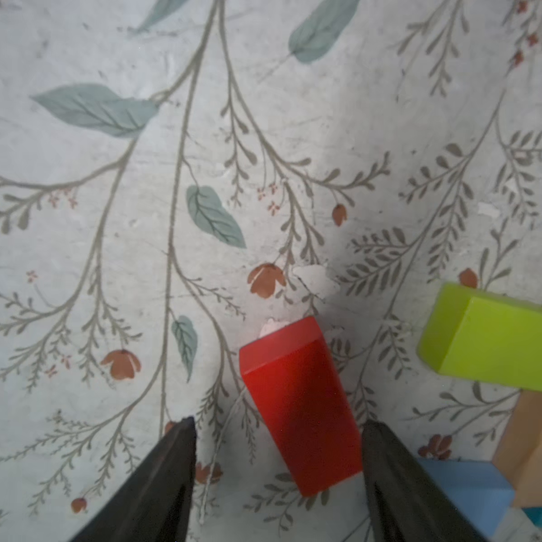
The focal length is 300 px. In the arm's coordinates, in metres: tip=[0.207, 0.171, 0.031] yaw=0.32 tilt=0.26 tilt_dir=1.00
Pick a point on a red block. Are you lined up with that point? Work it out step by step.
Red block: pixel (300, 403)
Where the gripper would land: (279, 415)
Gap right in the picture ≈ 0.007 m
Gap up in the picture ≈ 0.004 m
Picture right, in the arm's axes = (cos(yaw), sin(yaw)) = (cos(0.32), sin(0.32)) = (0.949, 0.315)
Picture up, in the arm's axes = (-sin(yaw), cos(yaw)) = (-0.315, 0.949)
Move = gap right × picture right + gap up × picture up = 0.007 × (0.949, 0.315) + 0.004 × (-0.315, 0.949) = (0.005, 0.006) m
Goal = tip + move = (0.207, 0.171) + (0.005, 0.006) = (0.212, 0.177) m
Length of the move = √(0.005² + 0.006²) = 0.008 m
Lined up (within 0.02 m)? 0.008 < 0.02, so yes
